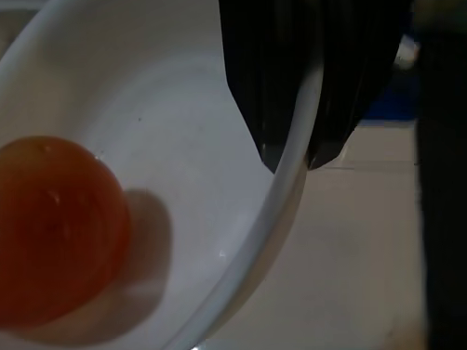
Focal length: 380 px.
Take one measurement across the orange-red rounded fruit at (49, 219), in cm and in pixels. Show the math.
Actual size: about 6.3 cm
Opposite edges: (49, 136), (49, 321)
Size in pixels = 321 - 136 = 185 px
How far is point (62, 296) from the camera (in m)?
0.121
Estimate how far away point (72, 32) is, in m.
0.163
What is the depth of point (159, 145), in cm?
15.6
